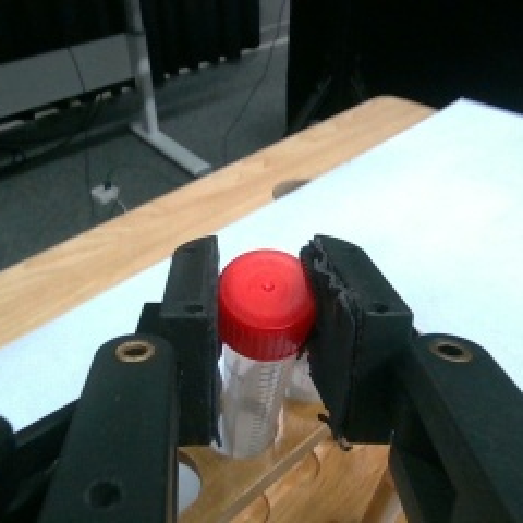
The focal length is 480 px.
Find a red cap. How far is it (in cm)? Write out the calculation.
Pixel: (266, 297)
Endpoints: (266, 251), (266, 360)
Apparent span = 360 - 251 = 109 px
Physical span ≈ 2.2 cm
Distance = focal length × physical span / apparent span = 480 × 2.2 / 109 = 9.7 cm
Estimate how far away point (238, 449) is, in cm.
13.8
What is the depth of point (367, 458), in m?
0.21
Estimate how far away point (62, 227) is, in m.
1.42
